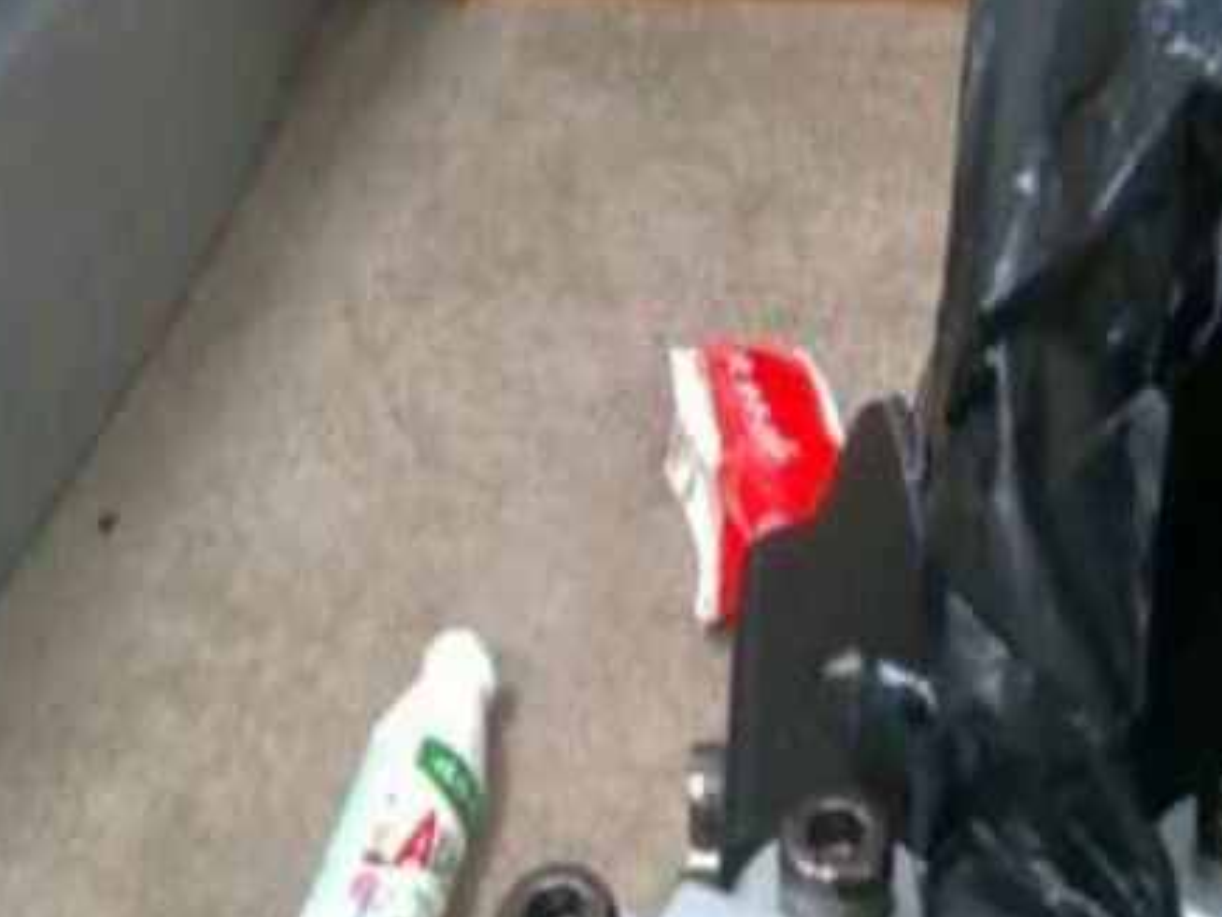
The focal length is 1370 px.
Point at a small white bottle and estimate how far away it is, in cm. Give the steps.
Location: (410, 814)
Opposite edges: (339, 808), (466, 850)
Size in pixels = sqrt((466 - 339)**2 + (850 - 808)**2) = 134 px
Physical size ~ 4.9 cm
Distance from the camera = focal length * physical size / size in pixels = 1370 * 4.9 / 134 = 50.1 cm
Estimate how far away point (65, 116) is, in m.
0.651
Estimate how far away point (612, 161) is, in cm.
84.1
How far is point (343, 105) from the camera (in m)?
0.898
